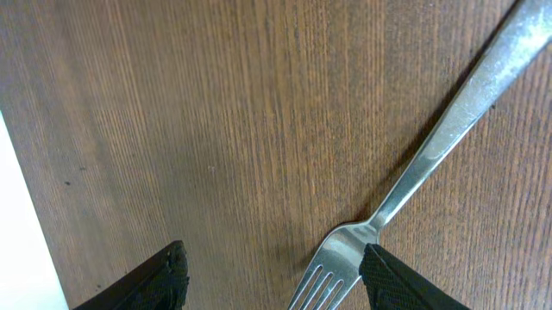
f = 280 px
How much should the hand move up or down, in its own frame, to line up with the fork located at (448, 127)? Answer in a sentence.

Moving 3.2 centimeters up aligns it.

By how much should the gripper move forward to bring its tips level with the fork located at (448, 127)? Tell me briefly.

Roughly 4.2 centimeters ahead of the tips.

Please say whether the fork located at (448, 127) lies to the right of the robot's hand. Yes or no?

Yes.

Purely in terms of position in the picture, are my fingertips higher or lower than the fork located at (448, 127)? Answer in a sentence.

In the picture, the fingertips appear lower than the fork located at (448, 127).

